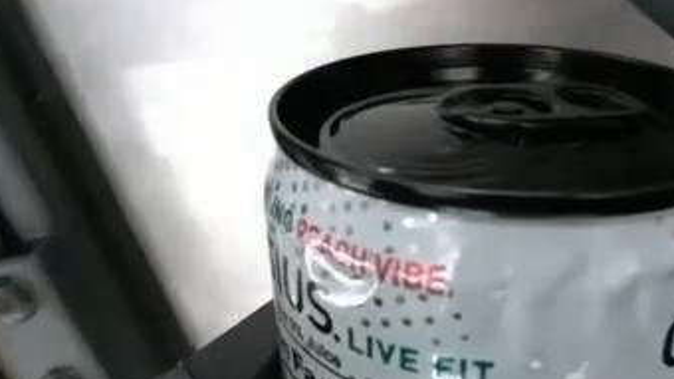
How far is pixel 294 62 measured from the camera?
0.378ft

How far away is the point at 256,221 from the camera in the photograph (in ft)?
0.425

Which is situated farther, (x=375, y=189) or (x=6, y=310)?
(x=6, y=310)

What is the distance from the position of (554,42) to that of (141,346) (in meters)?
0.095

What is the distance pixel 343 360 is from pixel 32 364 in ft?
0.282

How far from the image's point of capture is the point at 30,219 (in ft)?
0.393

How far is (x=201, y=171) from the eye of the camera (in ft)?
0.422

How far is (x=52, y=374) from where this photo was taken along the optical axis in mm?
126

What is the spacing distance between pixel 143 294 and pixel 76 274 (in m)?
0.015

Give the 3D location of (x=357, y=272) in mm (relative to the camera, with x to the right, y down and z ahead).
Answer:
(2, 8, 60)

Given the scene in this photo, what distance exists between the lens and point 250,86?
11.9cm

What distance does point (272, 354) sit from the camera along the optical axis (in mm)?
78

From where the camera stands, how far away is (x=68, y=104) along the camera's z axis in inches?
4.92

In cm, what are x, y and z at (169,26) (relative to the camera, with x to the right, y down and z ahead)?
(-3.0, -2.9, 11.9)

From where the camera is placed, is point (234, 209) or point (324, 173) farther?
point (234, 209)
